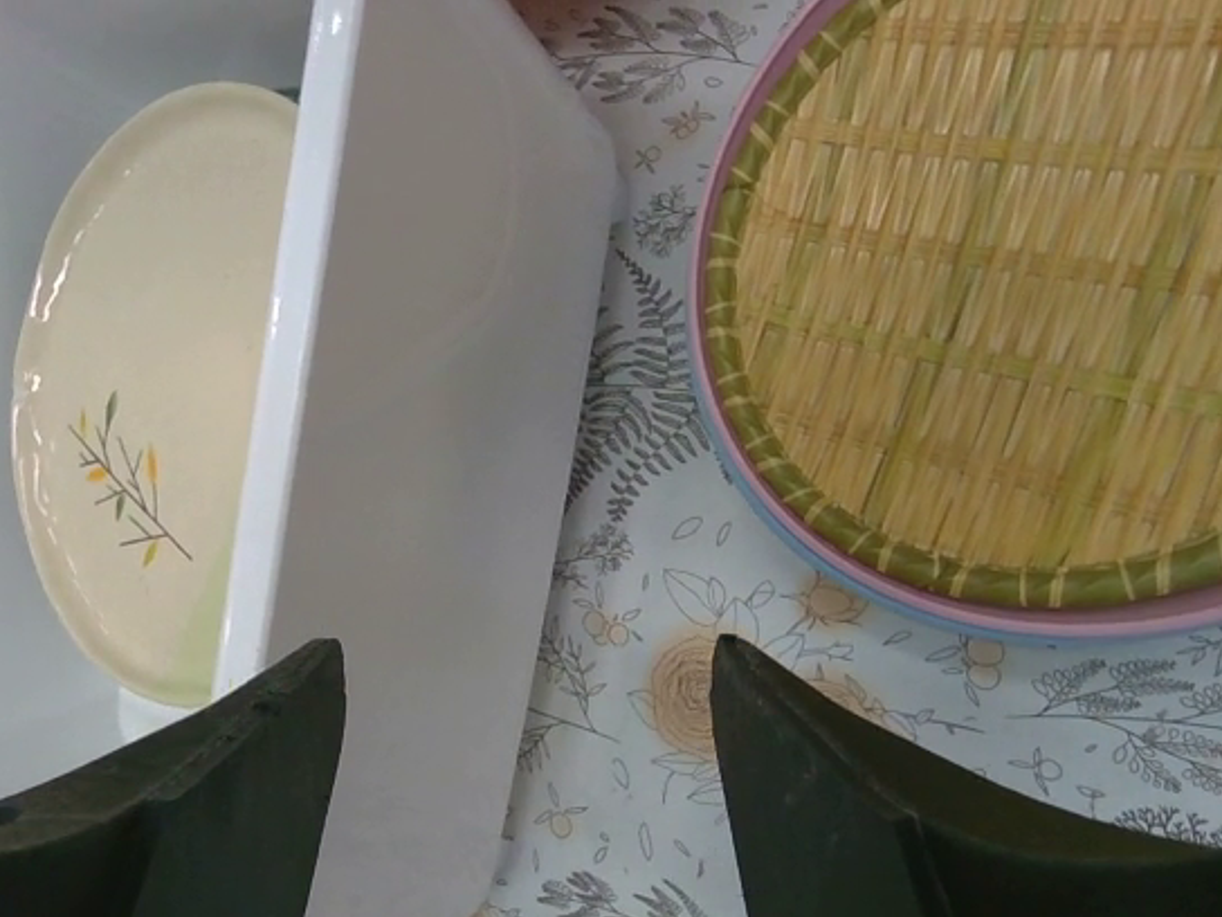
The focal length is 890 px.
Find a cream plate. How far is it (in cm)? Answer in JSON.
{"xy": [142, 333], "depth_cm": 32.1}
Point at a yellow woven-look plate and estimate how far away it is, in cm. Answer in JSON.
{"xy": [980, 259], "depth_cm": 23.9}
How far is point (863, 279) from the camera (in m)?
0.25
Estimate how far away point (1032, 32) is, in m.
0.22
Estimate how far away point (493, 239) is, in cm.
23.0
